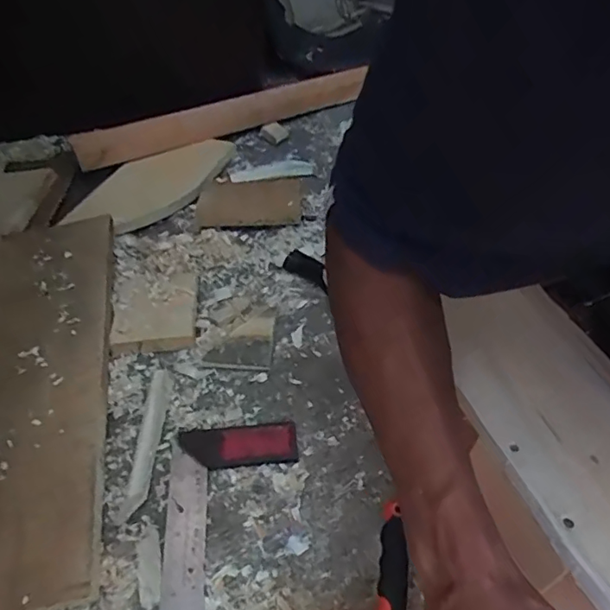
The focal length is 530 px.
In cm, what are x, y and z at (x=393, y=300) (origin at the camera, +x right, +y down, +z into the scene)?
(5.4, -0.3, 32.5)

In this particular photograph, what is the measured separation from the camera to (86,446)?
51.6 centimetres

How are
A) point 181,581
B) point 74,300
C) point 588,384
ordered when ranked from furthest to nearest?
point 74,300
point 181,581
point 588,384

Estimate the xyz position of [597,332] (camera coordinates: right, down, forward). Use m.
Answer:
(0.240, 0.023, 0.433)

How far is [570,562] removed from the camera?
0.305 metres

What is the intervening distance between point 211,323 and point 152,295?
86 millimetres

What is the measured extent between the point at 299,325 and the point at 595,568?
41.5 centimetres

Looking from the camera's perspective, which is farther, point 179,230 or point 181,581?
point 179,230

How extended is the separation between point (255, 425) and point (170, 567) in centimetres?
15.7

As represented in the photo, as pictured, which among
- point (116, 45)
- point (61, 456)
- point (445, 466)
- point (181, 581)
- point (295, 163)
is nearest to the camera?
point (445, 466)

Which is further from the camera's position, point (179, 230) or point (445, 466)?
point (179, 230)

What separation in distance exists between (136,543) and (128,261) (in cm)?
39.6

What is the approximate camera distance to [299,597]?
1.455ft

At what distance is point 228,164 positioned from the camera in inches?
35.60

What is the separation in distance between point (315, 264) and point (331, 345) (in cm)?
13.3

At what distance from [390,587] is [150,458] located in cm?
26.4

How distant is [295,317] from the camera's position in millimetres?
659

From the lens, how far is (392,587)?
0.404 m

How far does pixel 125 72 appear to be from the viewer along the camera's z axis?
115.3 cm

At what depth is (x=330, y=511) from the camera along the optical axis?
19.45 inches

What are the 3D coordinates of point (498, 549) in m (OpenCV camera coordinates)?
(0.103, 0.131, 0.277)

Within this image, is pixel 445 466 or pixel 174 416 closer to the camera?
pixel 445 466

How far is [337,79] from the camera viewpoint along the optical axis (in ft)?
3.319
